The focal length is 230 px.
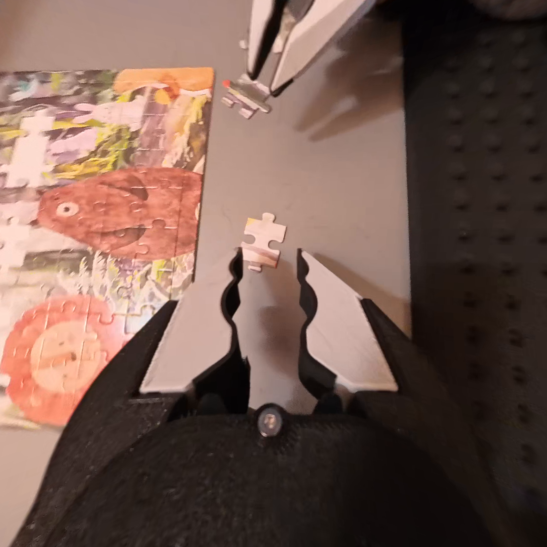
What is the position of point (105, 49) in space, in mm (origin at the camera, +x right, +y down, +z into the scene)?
(-157, -210, 215)

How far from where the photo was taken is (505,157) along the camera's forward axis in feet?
0.513

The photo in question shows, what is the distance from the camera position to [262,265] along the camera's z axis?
175 mm

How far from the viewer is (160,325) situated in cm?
8.1

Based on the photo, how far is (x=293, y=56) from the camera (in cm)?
12.6

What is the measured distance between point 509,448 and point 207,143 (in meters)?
0.289

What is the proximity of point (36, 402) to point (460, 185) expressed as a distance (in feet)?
1.103

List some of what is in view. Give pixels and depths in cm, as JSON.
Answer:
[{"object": "black dimpled mat", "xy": [473, 266], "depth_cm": 14.7}, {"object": "part-built animal jigsaw", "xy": [103, 207], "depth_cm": 18.9}, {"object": "grey table", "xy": [325, 177], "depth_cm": 18.3}]

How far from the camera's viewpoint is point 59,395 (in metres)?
0.166

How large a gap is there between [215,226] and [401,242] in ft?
0.471

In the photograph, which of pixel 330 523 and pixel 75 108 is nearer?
pixel 330 523

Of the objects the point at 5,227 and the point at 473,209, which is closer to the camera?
the point at 473,209

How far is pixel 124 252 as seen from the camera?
0.596 ft

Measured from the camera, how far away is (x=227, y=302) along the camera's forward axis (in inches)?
3.74

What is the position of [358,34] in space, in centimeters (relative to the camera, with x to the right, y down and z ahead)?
(7.5, -21.1, 20.2)

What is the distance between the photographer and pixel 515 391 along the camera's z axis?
0.134 metres

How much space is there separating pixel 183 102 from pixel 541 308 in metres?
0.303

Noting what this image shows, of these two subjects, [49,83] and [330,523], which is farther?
[49,83]
